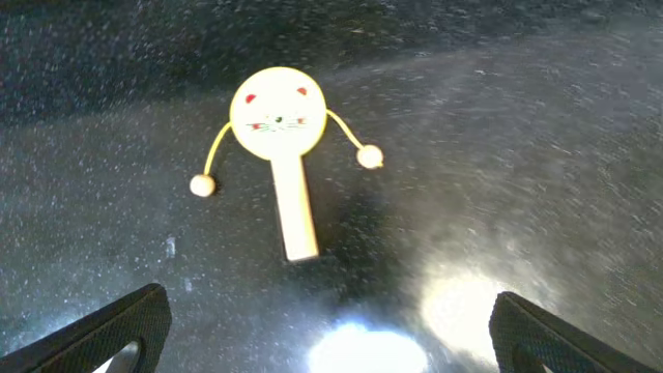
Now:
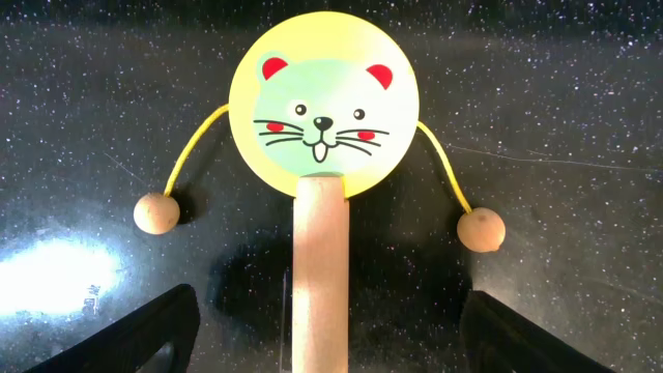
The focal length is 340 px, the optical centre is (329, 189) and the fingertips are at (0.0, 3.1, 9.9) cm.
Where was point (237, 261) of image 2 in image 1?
[248, 205]
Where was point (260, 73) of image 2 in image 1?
[244, 102]
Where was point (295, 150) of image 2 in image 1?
[268, 135]
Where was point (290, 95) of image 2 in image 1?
[261, 110]
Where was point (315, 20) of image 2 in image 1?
[266, 72]
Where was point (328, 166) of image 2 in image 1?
[286, 140]
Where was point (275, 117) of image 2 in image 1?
[255, 121]
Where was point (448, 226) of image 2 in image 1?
[354, 159]
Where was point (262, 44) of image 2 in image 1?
[242, 89]
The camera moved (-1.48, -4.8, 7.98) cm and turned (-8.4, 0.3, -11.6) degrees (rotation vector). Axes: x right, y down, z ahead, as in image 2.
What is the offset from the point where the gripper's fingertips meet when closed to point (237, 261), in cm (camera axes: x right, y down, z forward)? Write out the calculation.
Same point in image 1: (248, 205)
Lens distortion: small
Without the rotation = (248, 205) rotated by (8.4, -0.3, 11.6) degrees = (249, 138)
Shift in y = 138 - 261 = -123 px
Pixels from centre = 138 - 189 = -51 px
Depth = (focal length · move down - pixels from centre · move ahead) / shift = (340 · (-4.8) - (-51) · 7.98) / (-123) = (-1632 - (-406.98)) / (-123) = -1225.02 / (-123) = 10.0 cm
Right of the camera = (x - centre x) · depth / focal length = (237 - 329) · 10.0 / 340 = -2.7 cm
Down from the camera = (y - centre y) · depth / focal length = (261 - 189) · 10.0 / 340 = 2.1 cm
Offset = (right, down, depth) - fingertips = (-2.7, 2.1, 10.0) - (0.0, 3.1, 9.9) = (-2.7, -1.0, 0.1) cm
Would closing now pinch that exact spot? maybe
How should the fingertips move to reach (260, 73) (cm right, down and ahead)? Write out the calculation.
Same point in image 1: (244, 102)
Lens distortion: small
Without the rotation = (244, 102) rotated by (8.4, -0.3, 11.6) degrees = (263, 30)
Shift in y = 30 - 73 = -43 px
Pixels from centre = 30 - 189 = -159 px
Depth = (focal length · move down - pixels from centre · move ahead) / shift = (340 · (-4.8) - (-159) · 7.98) / (-43) = (-1632 - (-1268.82)) / (-43) = -363.18 / (-43) = 8.4 cm
Right of the camera = (x - centre x) · depth / focal length = (260 - 329) · 8.4 / 340 = -1.7 cm
Down from the camera = (y - centre y) · depth / focal length = (73 - 189) · 8.4 / 340 = -2.9 cm
Offset = (right, down, depth) - fingertips = (-1.7, -2.9, 8.4) - (0.0, 3.1, 9.9) = (-1.7, -6.0, -1.5) cm
Would closing now pinch that exact spot? no
